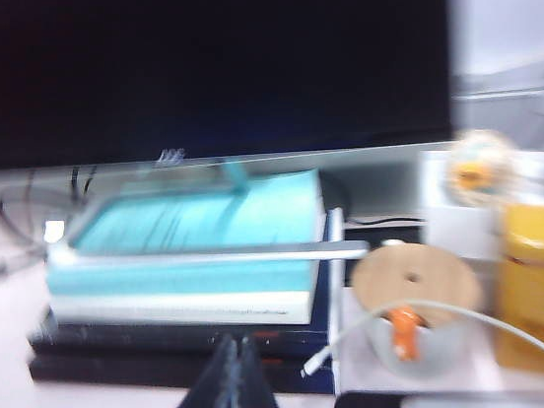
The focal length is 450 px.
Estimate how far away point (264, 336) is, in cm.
38.3
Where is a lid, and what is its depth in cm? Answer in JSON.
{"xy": [403, 270], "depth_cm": 39.4}
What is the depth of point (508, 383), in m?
0.366
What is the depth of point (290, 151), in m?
0.405
